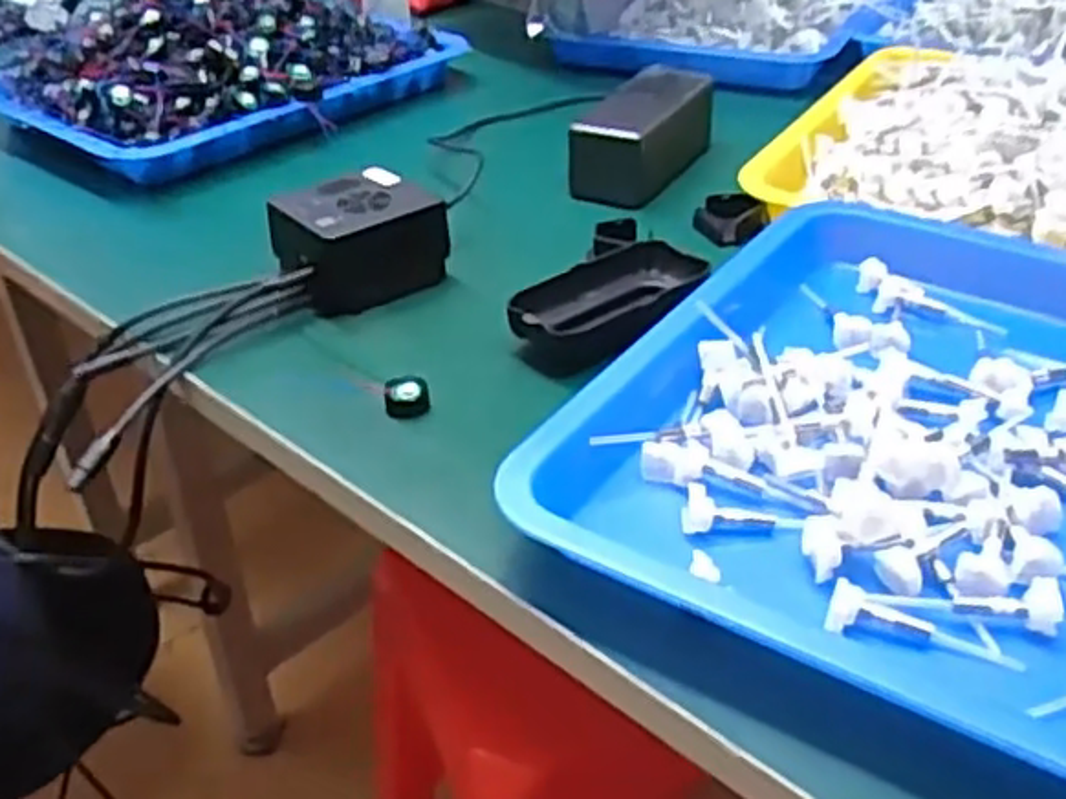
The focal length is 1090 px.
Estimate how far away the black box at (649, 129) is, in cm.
73.8
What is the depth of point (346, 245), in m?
0.595
